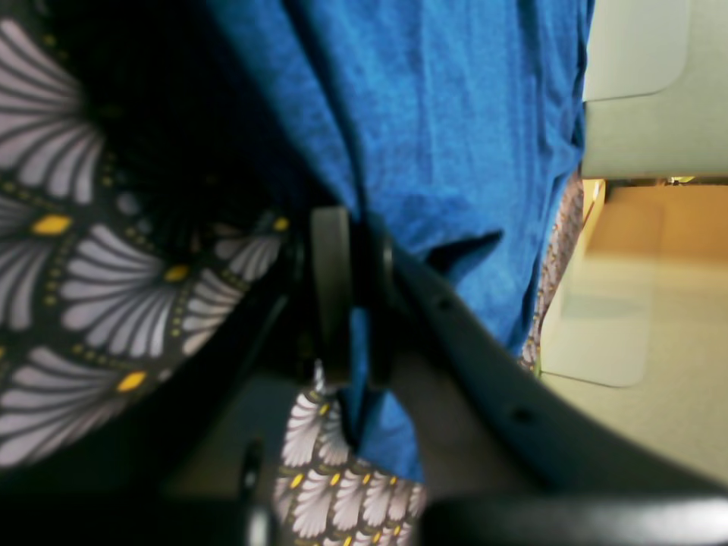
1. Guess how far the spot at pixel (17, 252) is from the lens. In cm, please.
approximately 8.0 centimetres
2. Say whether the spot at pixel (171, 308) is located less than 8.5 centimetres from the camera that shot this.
no
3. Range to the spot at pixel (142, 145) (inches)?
approximately 3.9 inches
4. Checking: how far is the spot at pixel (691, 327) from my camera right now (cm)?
approximately 55.3 centimetres
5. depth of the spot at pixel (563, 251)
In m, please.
approximately 0.596 metres
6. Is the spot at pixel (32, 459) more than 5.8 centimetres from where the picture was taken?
yes
